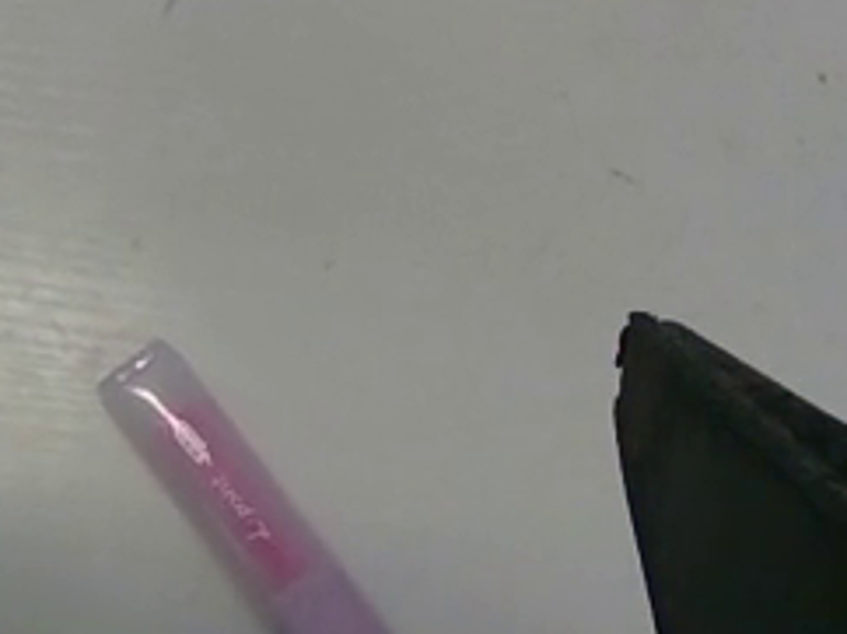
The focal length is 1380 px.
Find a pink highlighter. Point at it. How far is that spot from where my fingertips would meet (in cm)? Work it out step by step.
Where the fingertips would meet: pixel (234, 338), depth ≈ 14.9 cm
Pink highlighter: pixel (155, 397), depth ≈ 36.3 cm
Forward = object depth − fingertip depth = 36.3 − 14.9 = 21.4 cm
Right of the fingertips ≈ -3.0 cm
Down from the fingertips ≈ 4.0 cm
Distance = √(forward² + right² + down²) = √(21.4² + (-3.0)² + 4.0²) = 22.0 cm
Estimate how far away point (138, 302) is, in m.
0.377
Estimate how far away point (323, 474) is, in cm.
37.7
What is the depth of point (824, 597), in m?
0.090
